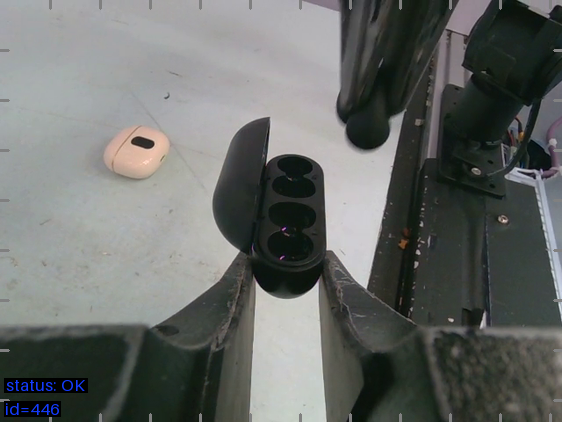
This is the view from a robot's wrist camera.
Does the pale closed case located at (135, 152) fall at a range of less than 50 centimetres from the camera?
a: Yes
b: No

a: Yes

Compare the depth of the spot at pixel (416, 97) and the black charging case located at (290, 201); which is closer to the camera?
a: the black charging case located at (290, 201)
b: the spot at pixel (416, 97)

a: the black charging case located at (290, 201)

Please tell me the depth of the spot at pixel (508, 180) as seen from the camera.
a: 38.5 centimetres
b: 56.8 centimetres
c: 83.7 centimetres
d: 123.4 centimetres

a: 38.5 centimetres

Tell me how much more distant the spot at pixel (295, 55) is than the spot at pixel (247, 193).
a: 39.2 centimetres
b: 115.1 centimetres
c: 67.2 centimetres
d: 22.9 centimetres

a: 39.2 centimetres

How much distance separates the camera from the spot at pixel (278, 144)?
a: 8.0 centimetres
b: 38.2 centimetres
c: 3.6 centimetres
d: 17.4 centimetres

b: 38.2 centimetres

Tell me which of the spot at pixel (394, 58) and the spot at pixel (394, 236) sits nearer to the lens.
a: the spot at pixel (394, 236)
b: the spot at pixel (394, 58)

b: the spot at pixel (394, 58)

